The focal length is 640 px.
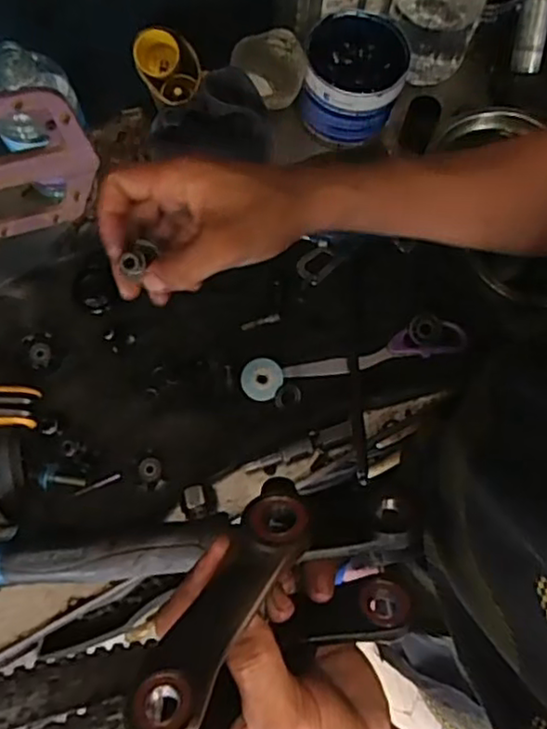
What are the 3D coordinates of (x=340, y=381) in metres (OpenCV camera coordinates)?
(0.061, 0.008, 0.575)

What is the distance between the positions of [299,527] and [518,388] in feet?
0.501

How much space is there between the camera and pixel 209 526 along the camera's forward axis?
517 mm

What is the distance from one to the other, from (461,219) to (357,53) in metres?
0.318

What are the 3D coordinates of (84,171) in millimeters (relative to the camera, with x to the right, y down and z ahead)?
(-107, -114, 357)

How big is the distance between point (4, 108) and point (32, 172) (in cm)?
4.7

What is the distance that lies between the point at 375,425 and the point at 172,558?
0.201 metres

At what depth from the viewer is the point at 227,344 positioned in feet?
1.938

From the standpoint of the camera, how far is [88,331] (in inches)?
23.40

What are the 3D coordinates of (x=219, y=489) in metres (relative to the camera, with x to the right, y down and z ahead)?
(-0.045, 0.100, 0.566)

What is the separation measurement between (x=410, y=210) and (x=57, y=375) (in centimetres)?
34.5

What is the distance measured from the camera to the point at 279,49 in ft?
1.949

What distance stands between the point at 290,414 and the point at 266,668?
0.279 meters

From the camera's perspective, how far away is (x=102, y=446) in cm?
56.7

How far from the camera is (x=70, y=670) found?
781 millimetres

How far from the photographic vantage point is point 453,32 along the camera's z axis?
2.070 feet

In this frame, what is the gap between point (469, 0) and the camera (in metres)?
0.625

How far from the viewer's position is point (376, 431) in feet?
1.872
